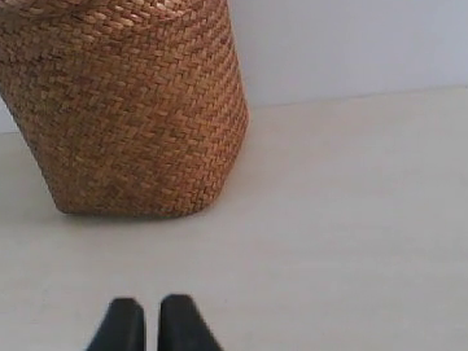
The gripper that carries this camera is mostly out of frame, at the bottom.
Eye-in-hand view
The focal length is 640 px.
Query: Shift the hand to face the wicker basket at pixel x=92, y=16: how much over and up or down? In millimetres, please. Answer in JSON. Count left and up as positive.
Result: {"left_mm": 36, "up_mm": 20}
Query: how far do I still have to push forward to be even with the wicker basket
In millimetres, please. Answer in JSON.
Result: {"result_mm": 346}
